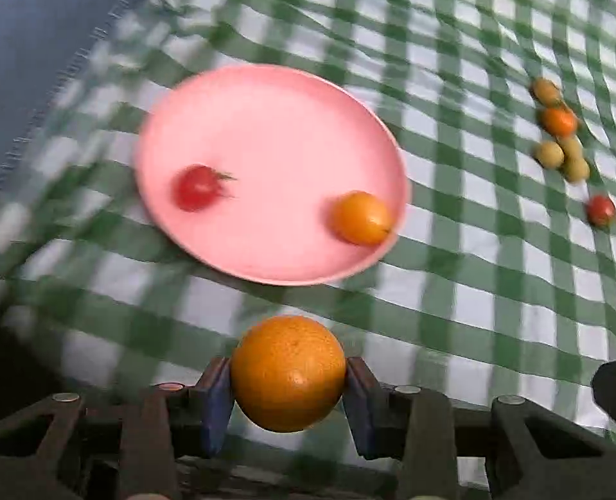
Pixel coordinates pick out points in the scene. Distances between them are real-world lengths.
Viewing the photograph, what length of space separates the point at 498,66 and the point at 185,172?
0.40m

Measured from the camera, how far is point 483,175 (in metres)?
0.42

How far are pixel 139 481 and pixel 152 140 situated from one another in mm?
294

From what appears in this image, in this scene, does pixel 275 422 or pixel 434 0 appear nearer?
pixel 275 422

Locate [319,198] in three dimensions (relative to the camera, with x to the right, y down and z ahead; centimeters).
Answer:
(0.9, -3.8, 35.4)

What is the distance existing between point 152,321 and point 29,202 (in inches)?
4.34

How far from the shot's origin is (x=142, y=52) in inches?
14.34

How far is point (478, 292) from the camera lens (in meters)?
0.35

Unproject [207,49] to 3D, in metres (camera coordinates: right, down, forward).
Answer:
(-0.088, -0.177, 0.389)

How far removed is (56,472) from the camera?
0.204 feet

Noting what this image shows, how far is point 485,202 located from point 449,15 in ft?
0.91

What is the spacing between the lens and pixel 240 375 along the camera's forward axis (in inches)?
5.25

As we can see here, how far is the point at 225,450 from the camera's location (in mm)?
269

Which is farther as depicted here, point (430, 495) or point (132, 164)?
point (132, 164)

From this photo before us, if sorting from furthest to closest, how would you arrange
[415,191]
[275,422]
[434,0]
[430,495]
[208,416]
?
[434,0] > [415,191] > [275,422] > [208,416] > [430,495]

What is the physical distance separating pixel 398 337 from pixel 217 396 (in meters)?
0.23

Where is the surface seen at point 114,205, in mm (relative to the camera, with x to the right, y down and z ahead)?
(-133, -31, 309)

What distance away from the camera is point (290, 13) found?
44.0 cm

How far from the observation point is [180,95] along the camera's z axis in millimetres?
347

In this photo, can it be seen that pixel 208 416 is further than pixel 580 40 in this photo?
No

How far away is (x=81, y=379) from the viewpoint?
0.868 ft

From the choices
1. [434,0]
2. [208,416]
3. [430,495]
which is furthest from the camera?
[434,0]

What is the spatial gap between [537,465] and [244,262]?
0.863ft
